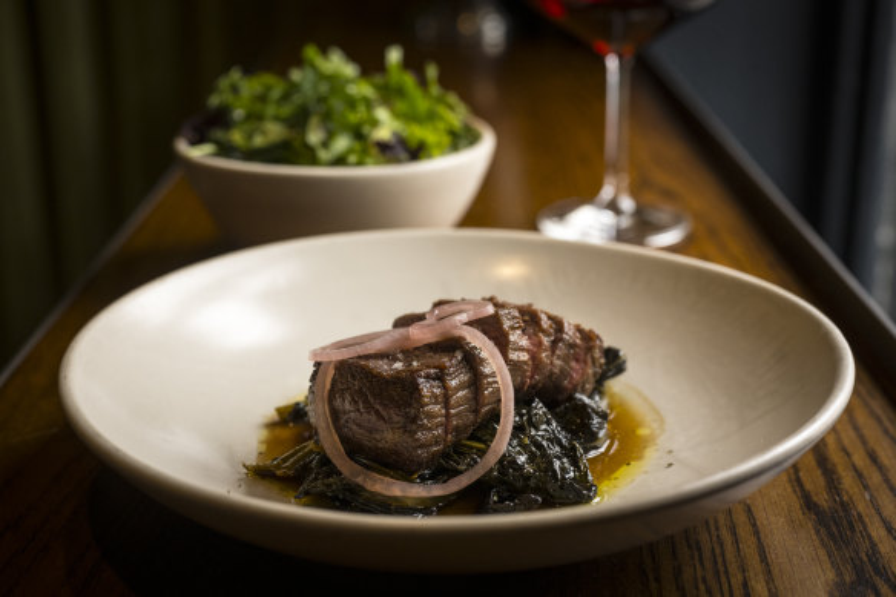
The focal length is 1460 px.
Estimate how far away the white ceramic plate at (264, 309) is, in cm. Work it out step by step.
Opposite edges: (59, 398), (851, 398)
True span ~ 28.5 cm
Span in the image = 851 - 59 = 792 px
Depth = focal length * true span / span in the image = 1460 * 28.5 / 792 = 52.5 cm
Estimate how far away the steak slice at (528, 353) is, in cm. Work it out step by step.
Opposite edges: (456, 347), (601, 379)
True span ~ 5.2 cm
Span in the image = sqrt((601 - 456)**2 + (379 - 347)**2) = 148 px
Depth = focal length * true span / span in the image = 1460 * 5.2 / 148 = 51.3 cm
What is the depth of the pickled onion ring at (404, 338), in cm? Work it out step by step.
Opposite edges: (312, 400), (515, 400)
True span ~ 6.7 cm
Span in the image = 515 - 312 = 203 px
Depth = focal length * true span / span in the image = 1460 * 6.7 / 203 = 48.2 cm
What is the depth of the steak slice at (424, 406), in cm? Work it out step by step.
Opposite edges: (328, 404), (498, 404)
True span ~ 5.6 cm
Span in the image = 498 - 328 = 170 px
Depth = focal length * true span / span in the image = 1460 * 5.6 / 170 = 48.1 cm
